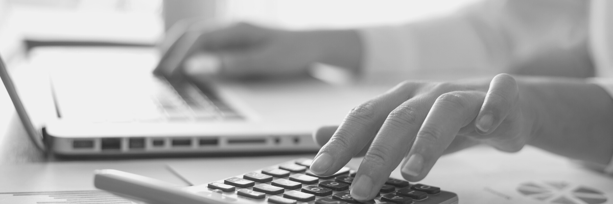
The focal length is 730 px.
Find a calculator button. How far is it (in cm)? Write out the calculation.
Position in the image: (330, 176)
Edges: (307, 174), (348, 171)
Size in the image = √((348 - 307)² + (174 - 171)²) = 41 px
Actual size ≈ 2.8 cm
Distance from the camera = focal length × actual size / size in the image = 730 × 2.8 / 41 = 49.9 cm
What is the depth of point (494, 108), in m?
0.47
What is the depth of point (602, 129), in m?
0.58
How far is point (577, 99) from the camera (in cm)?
57.9
